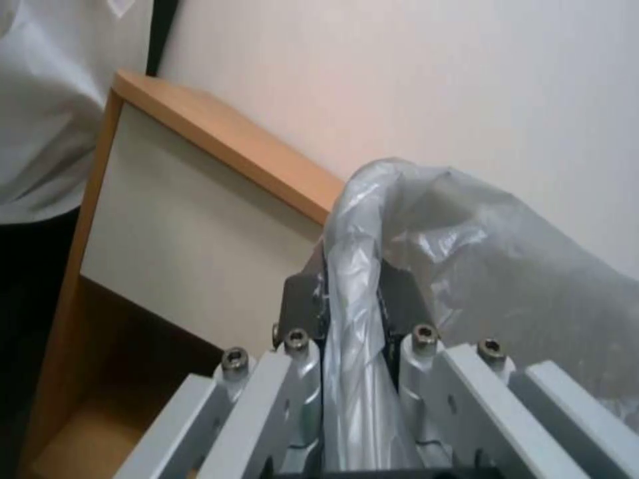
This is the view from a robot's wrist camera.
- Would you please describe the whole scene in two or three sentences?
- A gripper with grey metal fingers is pinching some thin, translucent plastic, which spreads out to the right. Behind it, a piece of wooden furniture with a pale front panel and an open compartment appears tilted in the view, against a plain pale wall. Some whitish material hangs in the upper left, with a dark area below it.
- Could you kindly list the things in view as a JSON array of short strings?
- ["gripper", "translucent plastic", "wooden furniture with a pale panel", "pale wall", "whitish hanging material"]
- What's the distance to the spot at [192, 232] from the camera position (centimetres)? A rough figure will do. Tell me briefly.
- Maybe 34 centimeters.
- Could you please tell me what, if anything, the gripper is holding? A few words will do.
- A translucent plastic bag or sheet
